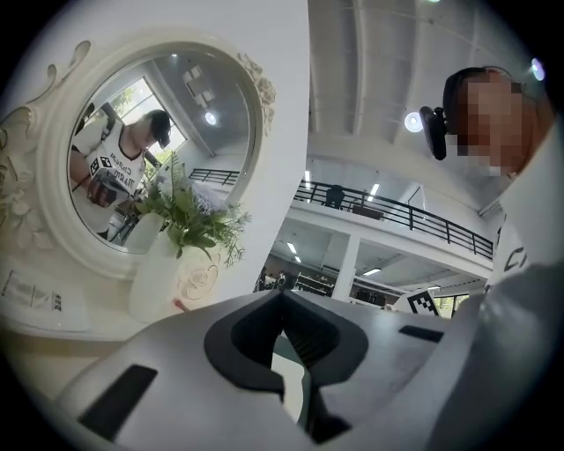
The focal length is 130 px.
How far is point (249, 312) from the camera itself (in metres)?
0.07

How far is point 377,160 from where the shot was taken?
3.34 metres

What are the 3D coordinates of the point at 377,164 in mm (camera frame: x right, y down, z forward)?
(2967, -1862, 3332)

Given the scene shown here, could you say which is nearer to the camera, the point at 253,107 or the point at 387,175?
the point at 253,107

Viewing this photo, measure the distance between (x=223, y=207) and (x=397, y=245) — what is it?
3252 millimetres

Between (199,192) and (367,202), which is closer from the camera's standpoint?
(199,192)

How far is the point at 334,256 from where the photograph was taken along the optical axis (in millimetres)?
4042

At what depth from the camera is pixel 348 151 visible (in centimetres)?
361.0

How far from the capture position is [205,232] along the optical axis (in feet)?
0.74

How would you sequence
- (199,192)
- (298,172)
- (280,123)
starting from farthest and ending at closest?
(298,172) > (280,123) > (199,192)

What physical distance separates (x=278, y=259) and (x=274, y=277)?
767mm

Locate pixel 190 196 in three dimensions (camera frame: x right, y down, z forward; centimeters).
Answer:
(-13.4, -4.3, 17.6)

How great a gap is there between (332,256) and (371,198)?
212.6 cm

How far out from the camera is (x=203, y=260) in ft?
1.23

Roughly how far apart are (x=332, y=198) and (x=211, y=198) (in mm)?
3363

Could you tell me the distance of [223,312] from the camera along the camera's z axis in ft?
0.22

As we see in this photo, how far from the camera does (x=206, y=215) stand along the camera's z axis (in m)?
0.22

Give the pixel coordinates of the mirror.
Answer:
[149, 149]
